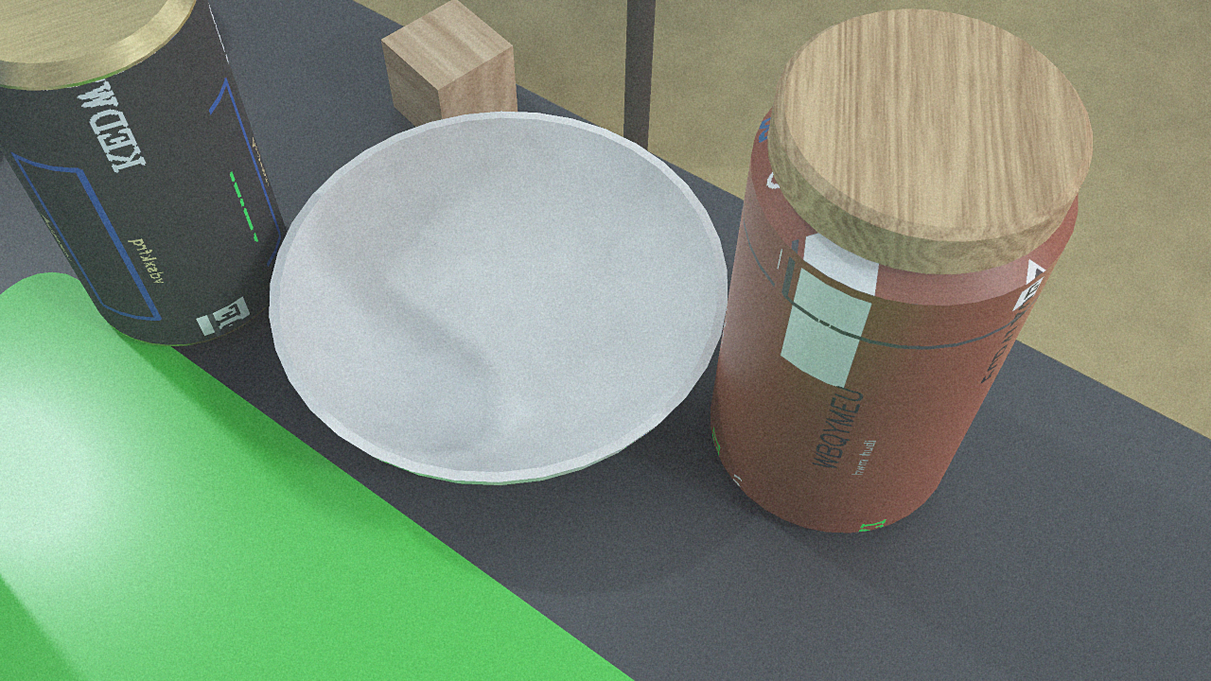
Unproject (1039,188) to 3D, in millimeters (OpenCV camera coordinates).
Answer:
(89, -31, 244)

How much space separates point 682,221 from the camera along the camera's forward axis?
384 millimetres

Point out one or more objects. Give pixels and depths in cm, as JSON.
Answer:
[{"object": "bowl", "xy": [499, 297], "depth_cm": 39.6}]

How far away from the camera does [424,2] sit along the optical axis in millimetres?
1511

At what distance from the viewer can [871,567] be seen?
0.348m

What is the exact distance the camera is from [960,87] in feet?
0.851

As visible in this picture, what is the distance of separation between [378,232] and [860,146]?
195 mm

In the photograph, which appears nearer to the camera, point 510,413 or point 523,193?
point 510,413

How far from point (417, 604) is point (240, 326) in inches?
4.45

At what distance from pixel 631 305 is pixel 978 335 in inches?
5.76

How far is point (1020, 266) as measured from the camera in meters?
0.254

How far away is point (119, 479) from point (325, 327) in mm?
76

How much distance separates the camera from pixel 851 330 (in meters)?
0.266

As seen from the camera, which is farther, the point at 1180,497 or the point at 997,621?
the point at 1180,497

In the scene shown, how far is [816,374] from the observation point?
285mm

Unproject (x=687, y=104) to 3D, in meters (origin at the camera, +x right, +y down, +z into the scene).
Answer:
(0.097, -0.280, 1.416)

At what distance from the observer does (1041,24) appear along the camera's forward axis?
1498mm

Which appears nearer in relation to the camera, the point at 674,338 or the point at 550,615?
the point at 550,615
